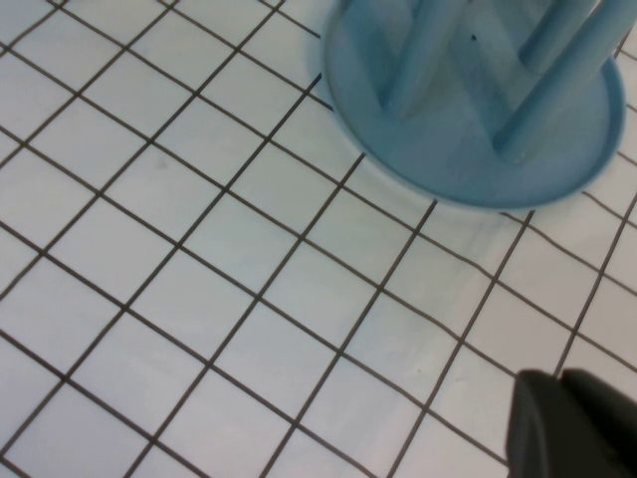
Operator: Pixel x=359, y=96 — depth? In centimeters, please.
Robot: 35.5 centimeters
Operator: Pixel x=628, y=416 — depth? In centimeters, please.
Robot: 9.5 centimeters
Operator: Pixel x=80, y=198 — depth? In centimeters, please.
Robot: 30.8 centimeters
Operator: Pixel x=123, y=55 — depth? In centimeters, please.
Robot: 34.5 centimeters
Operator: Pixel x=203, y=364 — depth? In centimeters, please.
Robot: 28.4 centimeters
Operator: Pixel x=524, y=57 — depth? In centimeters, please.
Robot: 38.2 centimeters
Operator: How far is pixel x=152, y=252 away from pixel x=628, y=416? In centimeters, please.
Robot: 24.6 centimeters
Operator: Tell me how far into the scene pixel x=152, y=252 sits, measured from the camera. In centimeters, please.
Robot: 30.2 centimeters
